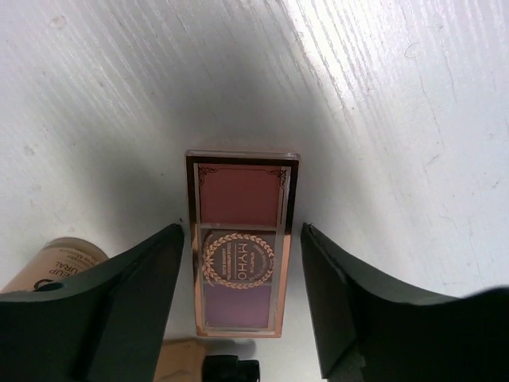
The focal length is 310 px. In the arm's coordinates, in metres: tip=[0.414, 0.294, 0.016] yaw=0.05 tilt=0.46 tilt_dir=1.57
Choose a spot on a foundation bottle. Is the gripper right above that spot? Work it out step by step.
Foundation bottle: at (56, 267)
Where the gripper would land: (241, 230)
Error right in the image ~ -0.080 m
Error up in the image ~ -0.007 m
Image right, in the arm's axes = (cos(yaw), sin(yaw)) = (cos(0.05), sin(0.05)) = (0.999, 0.050)
Image up, in the arm's axes = (-sin(yaw), cos(yaw)) = (-0.050, 0.999)
Move = error right * image right + error up * image up = -0.080 * (0.999, 0.050) + (-0.007) * (-0.050, 0.999) = (-0.080, -0.011) m
Target = tip + move = (0.414, 0.294) + (-0.080, -0.011) = (0.334, 0.283) m
Distance to move = sqrt((-0.080)**2 + (-0.011)**2) = 0.081 m
Lined up (within 0.02 m)? 0.081 >= 0.02, so no
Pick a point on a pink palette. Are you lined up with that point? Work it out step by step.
Pink palette: at (240, 192)
Where the gripper would land: (241, 230)
Error right in the image ~ 0.000 m
Error up in the image ~ 0.023 m
Image right, in the arm's axes = (cos(yaw), sin(yaw)) = (cos(0.05), sin(0.05)) = (0.999, 0.050)
Image up, in the arm's axes = (-sin(yaw), cos(yaw)) = (-0.050, 0.999)
Move = error right * image right + error up * image up = 0.000 * (0.999, 0.050) + 0.023 * (-0.050, 0.999) = (-0.001, 0.023) m
Target = tip + move = (0.414, 0.294) + (-0.001, 0.023) = (0.413, 0.317) m
Distance to move = sqrt((-0.001)**2 + 0.023**2) = 0.023 m
Lined up (within 0.02 m)? 0.023 >= 0.02, so no
